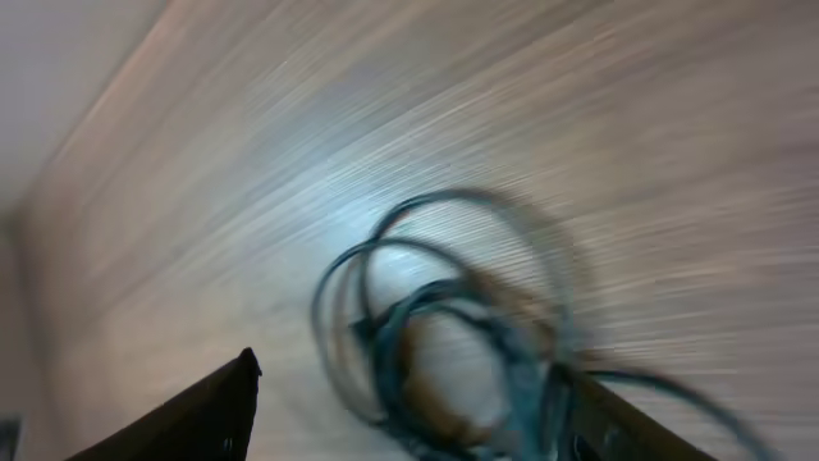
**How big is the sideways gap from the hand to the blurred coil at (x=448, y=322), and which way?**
Right: 2.8 cm.

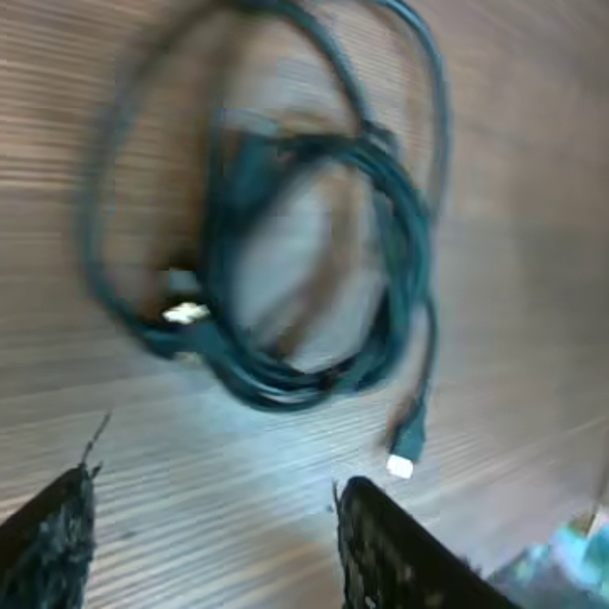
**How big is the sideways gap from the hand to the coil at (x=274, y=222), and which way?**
Right: 2.4 cm.

